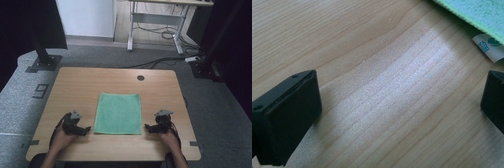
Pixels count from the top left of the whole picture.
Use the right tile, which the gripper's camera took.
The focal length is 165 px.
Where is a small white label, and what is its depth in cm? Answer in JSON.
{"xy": [491, 47], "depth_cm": 10.7}
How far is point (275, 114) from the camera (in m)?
0.056
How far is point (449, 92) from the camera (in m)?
0.101
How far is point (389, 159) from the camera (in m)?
0.087
